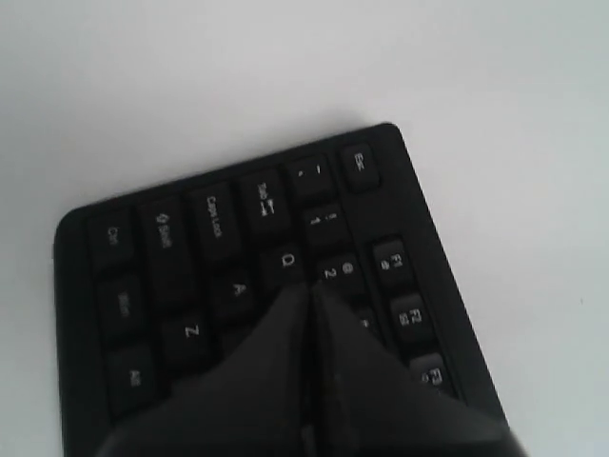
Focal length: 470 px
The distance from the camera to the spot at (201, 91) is 21.0 cm.
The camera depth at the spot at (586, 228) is 19.0 cm.
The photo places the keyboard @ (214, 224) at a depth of 17.2 cm.
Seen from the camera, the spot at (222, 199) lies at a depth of 17.5 cm.
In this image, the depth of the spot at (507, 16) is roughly 21.6 cm.
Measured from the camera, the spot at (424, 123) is 20.4 cm away.
